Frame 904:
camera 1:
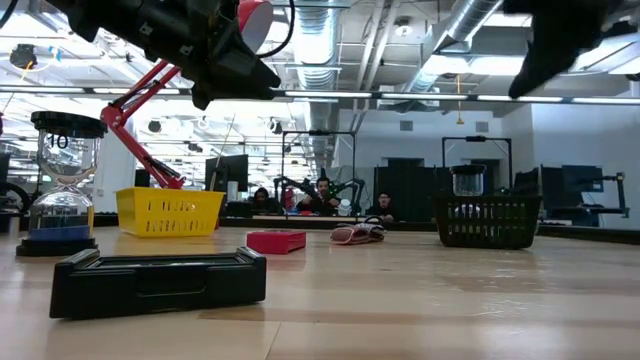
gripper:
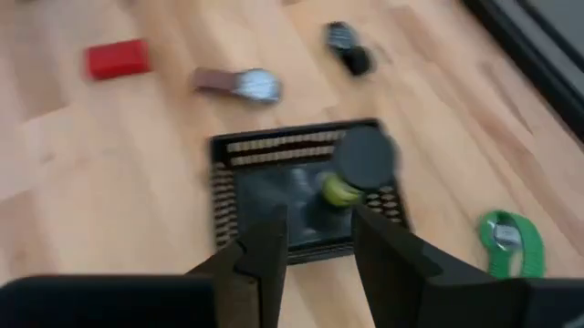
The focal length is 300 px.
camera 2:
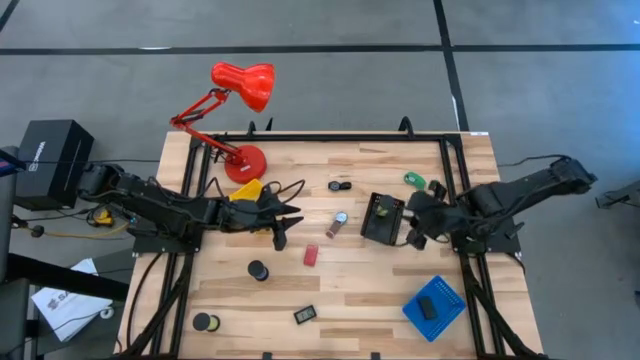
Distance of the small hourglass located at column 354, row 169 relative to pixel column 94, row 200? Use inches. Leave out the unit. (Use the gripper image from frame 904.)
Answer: 9.7
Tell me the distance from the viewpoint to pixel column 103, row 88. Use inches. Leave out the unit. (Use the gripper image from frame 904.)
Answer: 12.6
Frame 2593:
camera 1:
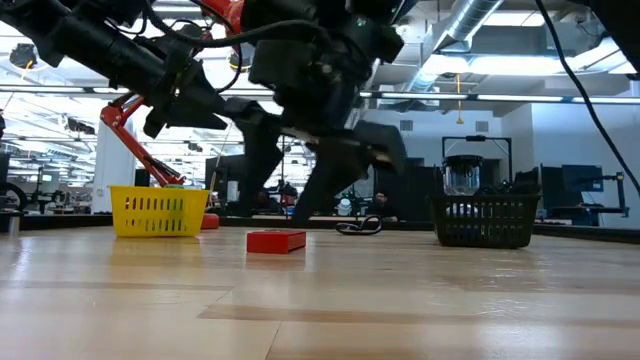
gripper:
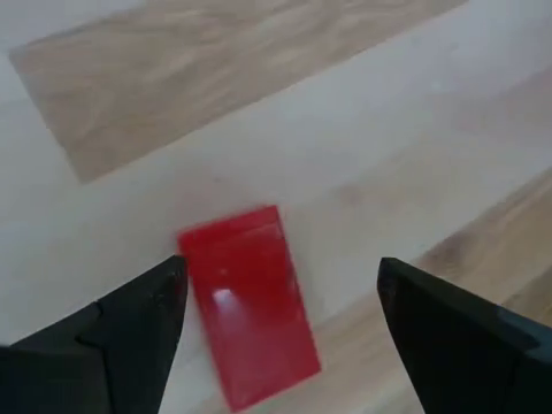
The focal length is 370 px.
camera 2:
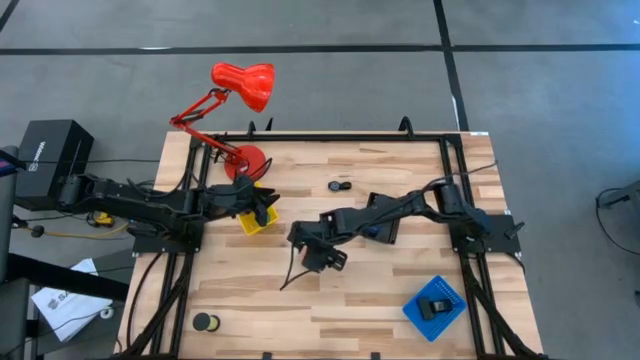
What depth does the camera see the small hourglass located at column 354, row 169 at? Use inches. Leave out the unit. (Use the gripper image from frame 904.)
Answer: 7.9
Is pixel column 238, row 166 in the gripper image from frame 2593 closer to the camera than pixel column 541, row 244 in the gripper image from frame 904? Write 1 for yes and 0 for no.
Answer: 1
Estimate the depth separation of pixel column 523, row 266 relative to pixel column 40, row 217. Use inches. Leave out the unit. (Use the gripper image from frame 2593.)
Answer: 2.9
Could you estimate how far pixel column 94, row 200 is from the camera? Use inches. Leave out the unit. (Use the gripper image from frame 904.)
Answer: 11.0
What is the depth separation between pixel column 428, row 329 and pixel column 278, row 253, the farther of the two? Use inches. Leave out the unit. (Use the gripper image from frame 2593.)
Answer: 1.6
